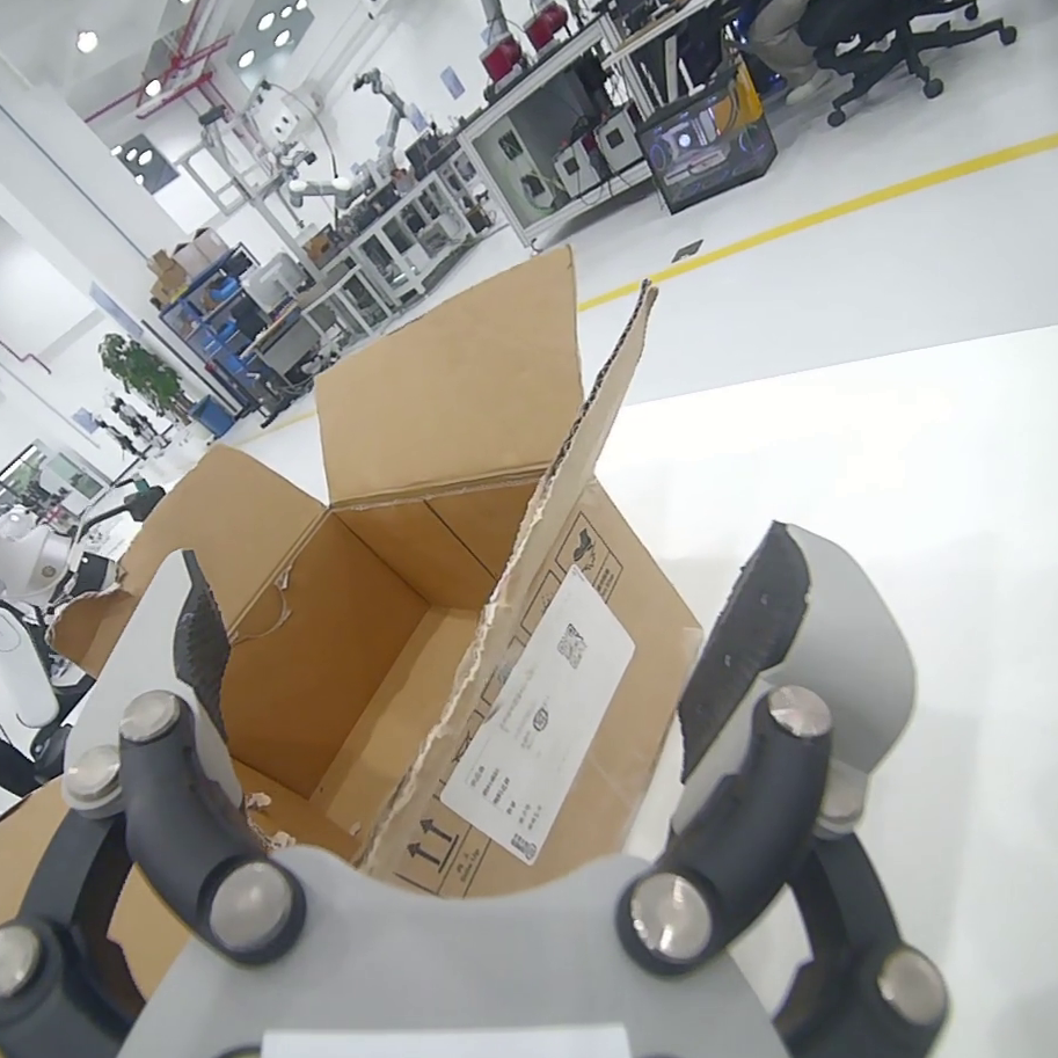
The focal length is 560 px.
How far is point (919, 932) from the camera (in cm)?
21.0
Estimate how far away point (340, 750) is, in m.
0.519
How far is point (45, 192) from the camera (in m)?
4.678
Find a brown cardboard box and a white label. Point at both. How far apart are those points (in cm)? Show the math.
Brown cardboard box: at (379, 614), depth ≈ 54.9 cm
White label: at (512, 775), depth ≈ 25.2 cm
Difference across the image ≈ 11.5 cm
Depth difference = 54.9 − 25.2 = 29.7 cm
Total distance = √(difference across the image² + depth difference²) = √(11.5² + 29.7²) = 31.8 cm
